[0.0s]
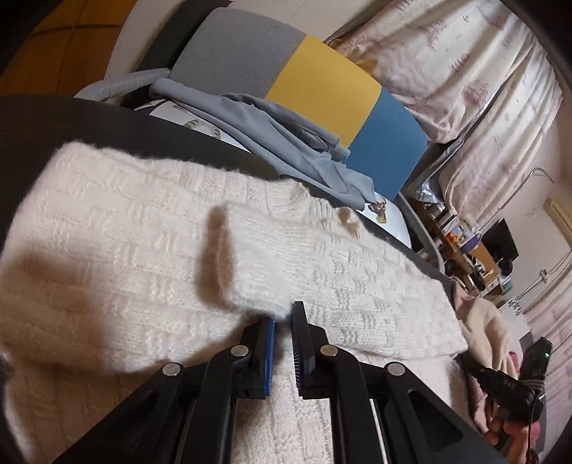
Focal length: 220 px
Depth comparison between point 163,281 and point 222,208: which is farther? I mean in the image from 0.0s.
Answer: Point 222,208.
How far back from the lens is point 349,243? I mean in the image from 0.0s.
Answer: 211 millimeters.
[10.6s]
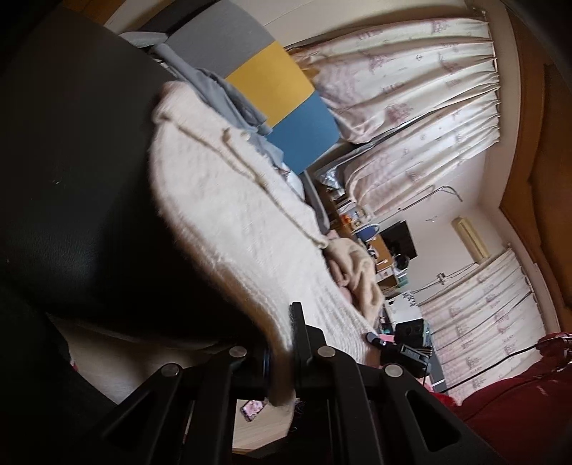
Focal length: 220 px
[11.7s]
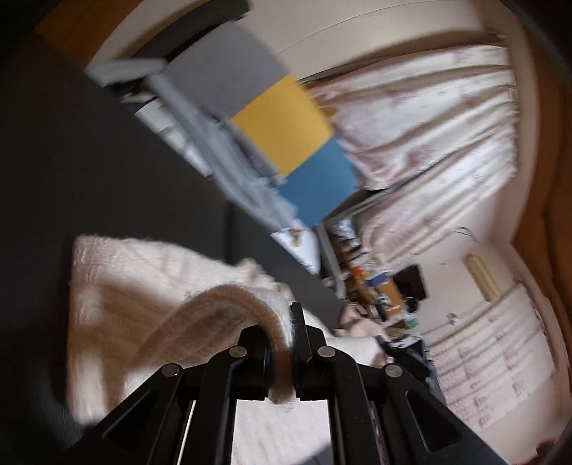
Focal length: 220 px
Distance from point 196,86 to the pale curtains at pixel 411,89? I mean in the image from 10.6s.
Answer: 1350 millimeters.
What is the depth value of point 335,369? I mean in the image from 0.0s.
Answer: 66 millimeters.
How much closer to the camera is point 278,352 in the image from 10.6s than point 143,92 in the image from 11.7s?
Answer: 385 millimeters.
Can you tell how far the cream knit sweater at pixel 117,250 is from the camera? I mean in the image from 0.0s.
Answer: 91 millimeters.
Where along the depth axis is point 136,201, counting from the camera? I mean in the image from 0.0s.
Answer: 112 millimeters.
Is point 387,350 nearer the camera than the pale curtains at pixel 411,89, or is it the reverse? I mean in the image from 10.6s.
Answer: Point 387,350.
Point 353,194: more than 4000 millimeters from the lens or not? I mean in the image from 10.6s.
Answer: No.
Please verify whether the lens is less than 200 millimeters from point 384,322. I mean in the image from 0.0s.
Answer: Yes.
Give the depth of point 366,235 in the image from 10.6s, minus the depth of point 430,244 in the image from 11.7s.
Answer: 468 millimeters.
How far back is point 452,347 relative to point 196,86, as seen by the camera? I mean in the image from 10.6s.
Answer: 1693 millimeters.
